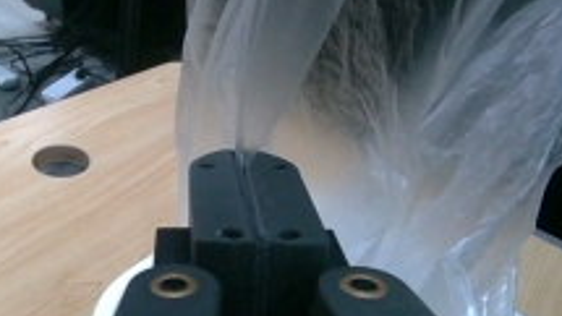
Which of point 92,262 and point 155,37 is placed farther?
point 155,37

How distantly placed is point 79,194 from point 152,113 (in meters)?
0.15

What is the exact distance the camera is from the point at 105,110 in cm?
56.1

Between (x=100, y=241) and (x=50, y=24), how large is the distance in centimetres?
196.7

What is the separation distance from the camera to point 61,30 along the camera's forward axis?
1.99m

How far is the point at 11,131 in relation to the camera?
19.48 inches

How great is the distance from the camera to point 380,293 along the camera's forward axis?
0.08m

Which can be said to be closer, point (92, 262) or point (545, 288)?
point (92, 262)

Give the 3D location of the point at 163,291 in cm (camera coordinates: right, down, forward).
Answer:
(-1.6, 1.8, 7.3)

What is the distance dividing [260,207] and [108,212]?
0.36 meters

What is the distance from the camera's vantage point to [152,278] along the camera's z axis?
75 mm

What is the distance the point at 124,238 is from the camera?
1.347 feet

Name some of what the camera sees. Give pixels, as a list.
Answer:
- bag (435, 61)

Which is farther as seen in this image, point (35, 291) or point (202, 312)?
point (35, 291)

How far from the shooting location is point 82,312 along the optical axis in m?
0.35

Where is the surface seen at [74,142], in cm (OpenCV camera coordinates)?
(-18.9, -1.5, 50.3)

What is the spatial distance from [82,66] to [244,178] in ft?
6.35

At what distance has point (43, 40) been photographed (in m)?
1.98
